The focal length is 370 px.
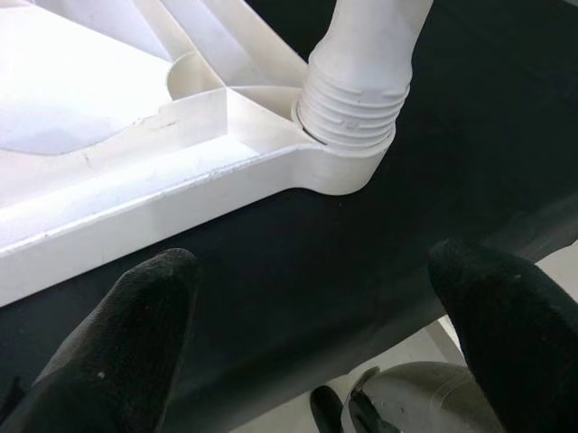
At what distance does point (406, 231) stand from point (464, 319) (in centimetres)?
13.6

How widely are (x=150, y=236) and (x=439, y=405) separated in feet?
0.914

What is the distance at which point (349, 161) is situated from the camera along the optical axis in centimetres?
20.2

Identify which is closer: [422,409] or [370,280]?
[370,280]

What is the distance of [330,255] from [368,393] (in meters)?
0.291

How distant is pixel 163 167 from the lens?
0.693 ft

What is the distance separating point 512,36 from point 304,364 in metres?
0.398

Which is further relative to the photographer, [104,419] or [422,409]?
[422,409]

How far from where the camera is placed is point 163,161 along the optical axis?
0.700 ft

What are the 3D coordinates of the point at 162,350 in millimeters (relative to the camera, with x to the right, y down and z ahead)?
(-25, 27, 73)

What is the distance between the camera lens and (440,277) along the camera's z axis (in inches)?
3.75

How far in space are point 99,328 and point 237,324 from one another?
0.374 ft

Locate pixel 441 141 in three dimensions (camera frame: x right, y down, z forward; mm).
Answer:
(109, -54, 268)

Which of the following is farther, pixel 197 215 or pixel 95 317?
pixel 197 215

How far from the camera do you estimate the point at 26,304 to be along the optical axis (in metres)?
0.165

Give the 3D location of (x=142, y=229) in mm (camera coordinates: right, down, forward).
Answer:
(-70, 7, 174)

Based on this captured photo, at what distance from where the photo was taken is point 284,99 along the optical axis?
0.702 ft

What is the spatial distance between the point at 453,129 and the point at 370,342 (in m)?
0.177

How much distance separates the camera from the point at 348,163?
20.3 cm

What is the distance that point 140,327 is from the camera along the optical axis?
0.224 feet

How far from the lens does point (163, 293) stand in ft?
0.246

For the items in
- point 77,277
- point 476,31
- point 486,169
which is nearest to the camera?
point 77,277

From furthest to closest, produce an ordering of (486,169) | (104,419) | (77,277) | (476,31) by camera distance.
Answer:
1. (476,31)
2. (486,169)
3. (77,277)
4. (104,419)
